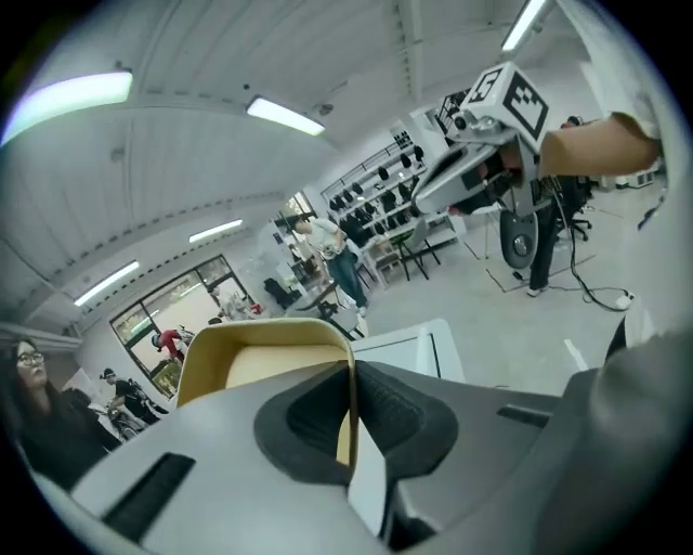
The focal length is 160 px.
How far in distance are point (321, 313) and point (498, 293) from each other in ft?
6.022

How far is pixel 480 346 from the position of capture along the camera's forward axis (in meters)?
1.014

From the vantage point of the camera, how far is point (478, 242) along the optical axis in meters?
2.241

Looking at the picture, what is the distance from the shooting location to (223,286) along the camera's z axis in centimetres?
395.7

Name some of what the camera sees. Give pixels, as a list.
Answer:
- container [258, 368]

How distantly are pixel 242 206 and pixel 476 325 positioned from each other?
4242mm

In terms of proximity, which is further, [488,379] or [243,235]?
[243,235]

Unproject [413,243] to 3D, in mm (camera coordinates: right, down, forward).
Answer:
(855, -485, 2099)

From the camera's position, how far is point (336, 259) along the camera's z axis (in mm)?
2222

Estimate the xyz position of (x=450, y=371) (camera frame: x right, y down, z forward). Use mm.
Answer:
(224, 203, 301)

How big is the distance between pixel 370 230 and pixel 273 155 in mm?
2244

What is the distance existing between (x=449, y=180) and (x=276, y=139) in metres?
2.888

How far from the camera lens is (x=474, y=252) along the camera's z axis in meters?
2.092

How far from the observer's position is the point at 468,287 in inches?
63.76

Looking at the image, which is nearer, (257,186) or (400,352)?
(400,352)

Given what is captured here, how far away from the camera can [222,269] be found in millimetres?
4011

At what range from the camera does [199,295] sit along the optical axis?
10.903 ft

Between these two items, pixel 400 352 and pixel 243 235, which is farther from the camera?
pixel 243 235
